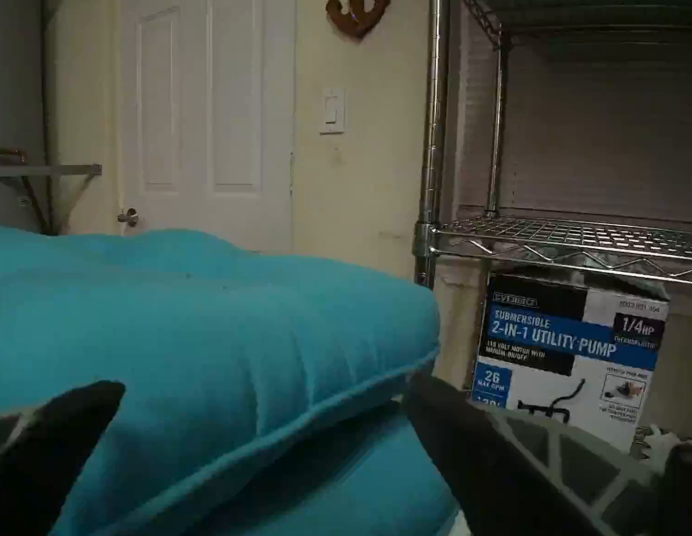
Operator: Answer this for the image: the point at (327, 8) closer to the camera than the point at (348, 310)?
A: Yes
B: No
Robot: B: No
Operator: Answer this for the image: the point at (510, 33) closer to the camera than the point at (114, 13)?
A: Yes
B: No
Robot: A: Yes
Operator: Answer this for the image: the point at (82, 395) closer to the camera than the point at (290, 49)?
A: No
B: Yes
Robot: B: Yes
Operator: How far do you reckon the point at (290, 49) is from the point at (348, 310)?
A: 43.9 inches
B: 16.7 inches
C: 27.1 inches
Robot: A: 43.9 inches
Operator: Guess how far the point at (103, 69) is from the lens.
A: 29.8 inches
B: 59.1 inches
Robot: B: 59.1 inches
